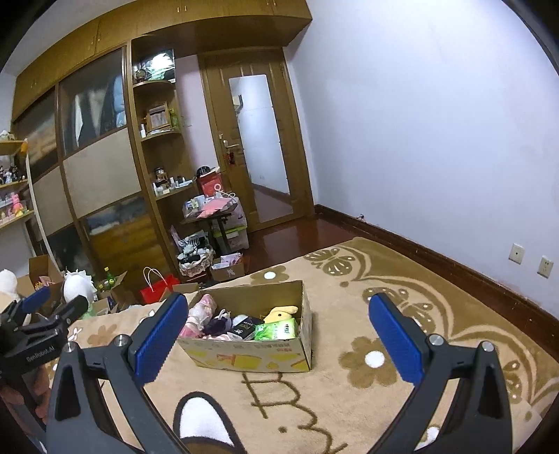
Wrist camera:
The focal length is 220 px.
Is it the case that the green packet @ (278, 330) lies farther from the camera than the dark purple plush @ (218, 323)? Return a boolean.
false
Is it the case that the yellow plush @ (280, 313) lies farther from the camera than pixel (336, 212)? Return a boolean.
false
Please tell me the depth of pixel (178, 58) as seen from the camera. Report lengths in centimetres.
146.4 centimetres.
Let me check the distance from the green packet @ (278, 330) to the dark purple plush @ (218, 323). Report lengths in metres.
It comes to 0.131 metres.
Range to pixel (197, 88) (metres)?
Close to 1.659 metres.
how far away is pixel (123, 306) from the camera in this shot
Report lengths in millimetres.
The camera is 1057 millimetres from pixel (123, 306).
